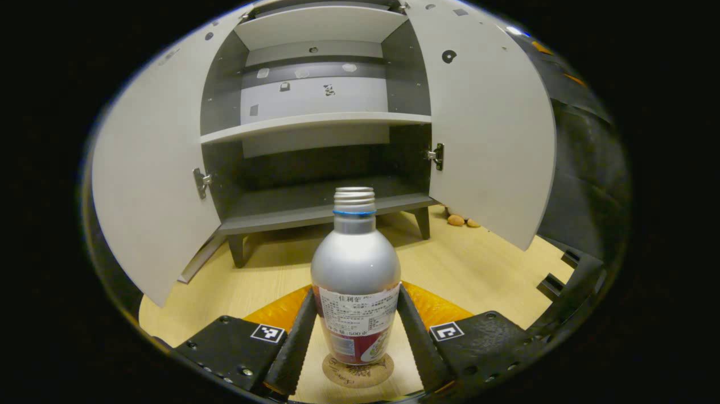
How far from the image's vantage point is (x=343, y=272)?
0.093 metres

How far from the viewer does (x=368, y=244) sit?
0.103 meters

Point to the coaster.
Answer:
(358, 371)

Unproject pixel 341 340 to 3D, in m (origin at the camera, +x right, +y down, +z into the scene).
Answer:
(-0.014, 0.121, 0.101)

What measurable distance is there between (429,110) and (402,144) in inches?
5.51

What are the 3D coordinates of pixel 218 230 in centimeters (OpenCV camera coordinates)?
(-25.5, 5.8, 25.2)

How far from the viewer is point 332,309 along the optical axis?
0.097 m

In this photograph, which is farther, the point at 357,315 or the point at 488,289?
the point at 488,289

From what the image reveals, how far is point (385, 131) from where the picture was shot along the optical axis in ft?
1.721

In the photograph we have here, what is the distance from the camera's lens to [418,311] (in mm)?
91

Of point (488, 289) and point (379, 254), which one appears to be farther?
point (488, 289)

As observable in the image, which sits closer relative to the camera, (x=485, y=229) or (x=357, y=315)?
(x=357, y=315)

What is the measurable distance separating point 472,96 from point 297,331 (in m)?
0.359

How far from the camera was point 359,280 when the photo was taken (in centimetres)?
9.1

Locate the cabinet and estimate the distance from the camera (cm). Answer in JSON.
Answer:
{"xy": [314, 120], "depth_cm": 25.2}

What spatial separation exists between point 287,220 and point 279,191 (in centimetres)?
18.3

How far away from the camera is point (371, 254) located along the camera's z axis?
10.0 cm

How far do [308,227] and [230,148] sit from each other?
31.3 cm

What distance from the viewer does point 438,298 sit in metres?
0.103

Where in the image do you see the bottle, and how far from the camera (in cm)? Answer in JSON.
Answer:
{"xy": [355, 282], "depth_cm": 9.1}
